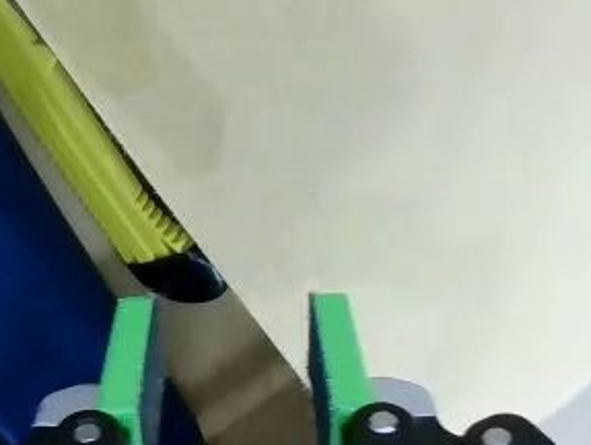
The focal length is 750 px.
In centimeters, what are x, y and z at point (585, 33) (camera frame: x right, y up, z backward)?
(8.1, 5.0, -19.0)

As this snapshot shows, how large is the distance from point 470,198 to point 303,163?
0.174ft

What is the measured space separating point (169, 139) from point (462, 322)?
0.114 m

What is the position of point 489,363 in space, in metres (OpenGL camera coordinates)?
(0.066, -0.048, -0.245)

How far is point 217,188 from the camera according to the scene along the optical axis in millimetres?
177

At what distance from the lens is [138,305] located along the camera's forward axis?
0.453ft

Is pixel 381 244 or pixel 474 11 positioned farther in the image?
pixel 381 244

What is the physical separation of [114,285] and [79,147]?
66 millimetres

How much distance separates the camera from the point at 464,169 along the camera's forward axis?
0.646 ft

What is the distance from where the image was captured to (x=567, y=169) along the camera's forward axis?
214 millimetres

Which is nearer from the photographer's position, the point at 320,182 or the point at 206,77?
the point at 206,77

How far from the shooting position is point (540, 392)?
0.874ft

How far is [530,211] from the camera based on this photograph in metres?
0.216

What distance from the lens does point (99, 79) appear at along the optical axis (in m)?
0.154

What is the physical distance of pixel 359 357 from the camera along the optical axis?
0.128 meters

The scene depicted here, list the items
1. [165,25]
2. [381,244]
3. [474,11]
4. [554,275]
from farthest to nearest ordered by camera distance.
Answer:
1. [554,275]
2. [381,244]
3. [474,11]
4. [165,25]

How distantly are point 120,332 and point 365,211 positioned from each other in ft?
0.270

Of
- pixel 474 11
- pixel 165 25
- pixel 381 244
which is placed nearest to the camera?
pixel 165 25

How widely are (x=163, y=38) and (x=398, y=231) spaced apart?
8.4cm

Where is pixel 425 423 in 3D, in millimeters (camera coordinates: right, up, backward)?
(20, -31, -111)

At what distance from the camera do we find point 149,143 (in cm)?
16.6

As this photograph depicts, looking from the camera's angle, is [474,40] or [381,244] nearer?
[474,40]

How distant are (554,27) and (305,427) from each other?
0.202 metres
